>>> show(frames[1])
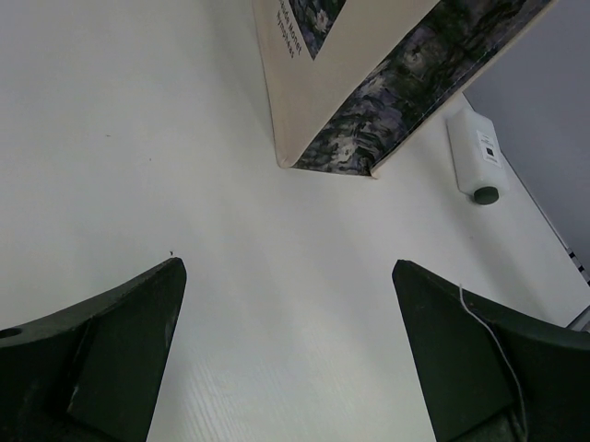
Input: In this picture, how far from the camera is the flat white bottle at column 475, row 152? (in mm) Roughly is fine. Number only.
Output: 578
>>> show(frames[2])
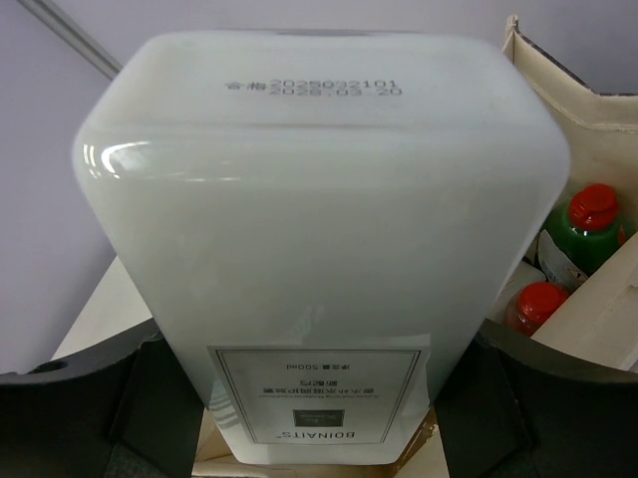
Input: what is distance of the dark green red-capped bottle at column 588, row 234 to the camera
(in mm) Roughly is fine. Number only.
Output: 281
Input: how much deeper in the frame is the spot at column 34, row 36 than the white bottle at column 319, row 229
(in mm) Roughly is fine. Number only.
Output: 568
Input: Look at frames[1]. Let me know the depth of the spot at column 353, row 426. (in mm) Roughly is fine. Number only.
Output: 340
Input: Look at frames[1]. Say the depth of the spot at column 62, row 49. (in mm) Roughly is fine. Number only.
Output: 382
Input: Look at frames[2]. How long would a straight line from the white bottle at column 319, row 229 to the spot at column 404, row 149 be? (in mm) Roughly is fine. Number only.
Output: 16
